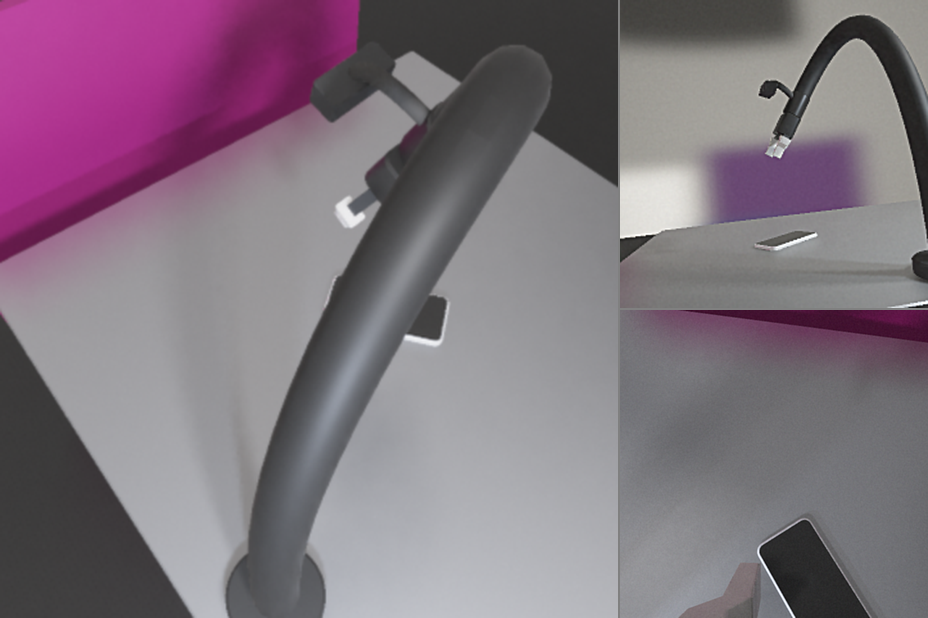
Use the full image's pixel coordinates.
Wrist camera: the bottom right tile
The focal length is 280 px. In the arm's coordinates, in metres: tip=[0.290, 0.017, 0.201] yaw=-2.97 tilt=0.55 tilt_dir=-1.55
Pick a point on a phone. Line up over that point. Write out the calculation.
Phone: pixel (809, 574)
Spot straight below the gripper: (800, 571)
Error right in the picture ≈ 0.010 m
Error up in the picture ≈ -0.003 m
Picture right, in the arm's axes = (cos(yaw), sin(yaw)) = (cos(-2.97), sin(-2.97)) = (-0.985, -0.171)
Picture up, in the arm's axes = (-sin(yaw), cos(yaw)) = (0.171, -0.985)
Move = error right × picture right + error up × picture up = 0.010 × (-0.985, -0.171) + (-0.003) × (0.171, -0.985) = (-0.010, 0.001) m
New position = tip + move = (0.290, 0.017) + (-0.010, 0.001) = (0.280, 0.018) m
Distance to move = √((-0.010)² + 0.001²) = 0.010 m
Lined up already (within 0.02 m)? 0.010 < 0.02, so yes
